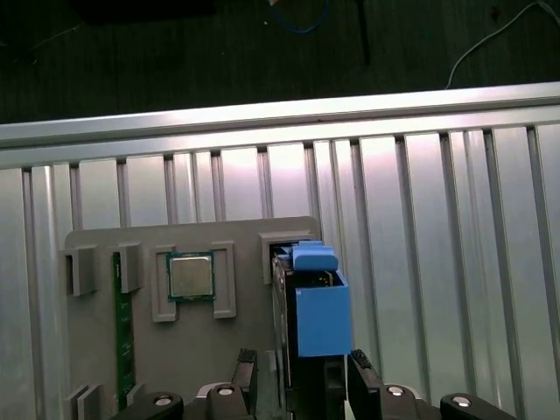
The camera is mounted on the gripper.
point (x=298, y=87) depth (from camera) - 111.2 cm
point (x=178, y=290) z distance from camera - 26.5 cm
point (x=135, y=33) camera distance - 110.4 cm
